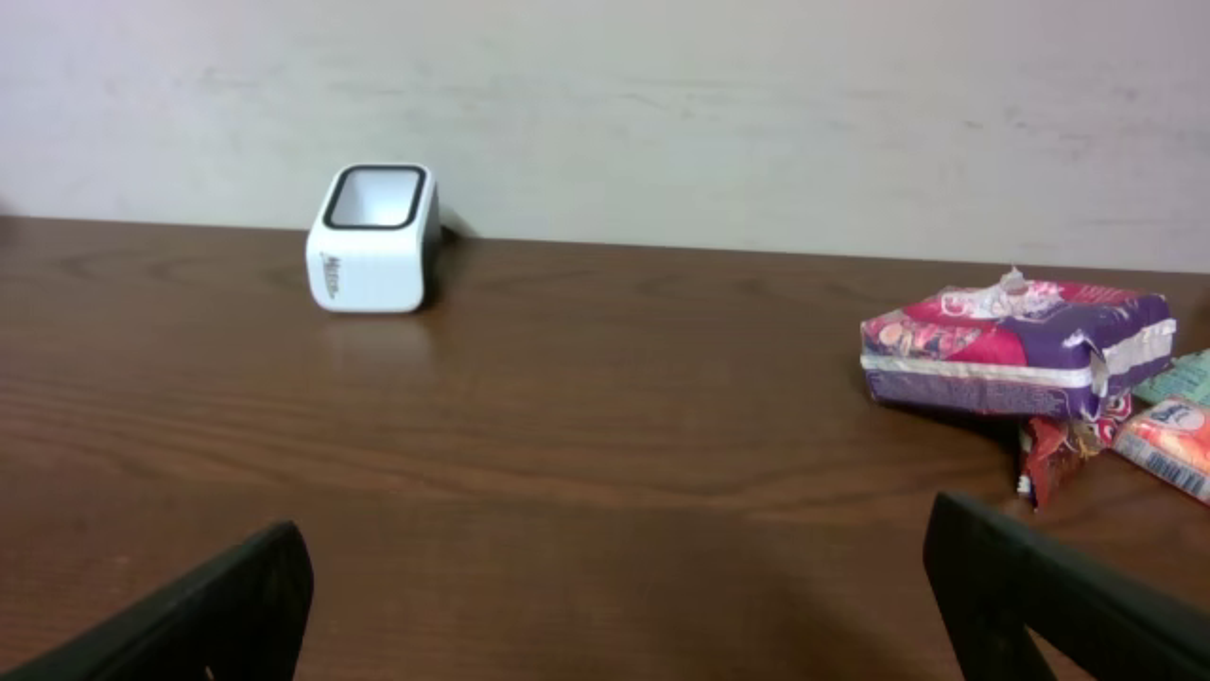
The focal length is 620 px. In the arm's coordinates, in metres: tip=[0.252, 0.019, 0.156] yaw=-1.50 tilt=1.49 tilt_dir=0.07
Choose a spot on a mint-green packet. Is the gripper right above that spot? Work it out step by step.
Mint-green packet: pixel (1182, 381)
Going straight down, the gripper lands: below the image
Gap right in the image ≈ 0.348 m
Gap up in the image ≈ 0.242 m
Image right, in the arm's axes = (cos(yaw), sin(yaw)) = (cos(-1.50), sin(-1.50)) = (0.071, -0.997)
Image up, in the arm's axes = (-sin(yaw), cos(yaw)) = (0.997, 0.071)
Move = gap right * image right + gap up * image up = 0.348 * (0.071, -0.997) + 0.242 * (0.997, 0.071) = (0.266, -0.330) m
Goal = tip + move = (0.252, 0.019) + (0.266, -0.330) = (0.518, -0.311) m
Length of the move = sqrt(0.266^2 + (-0.330)^2) = 0.424 m
Lined up (within 0.02 m)? 0.424 >= 0.02, so no
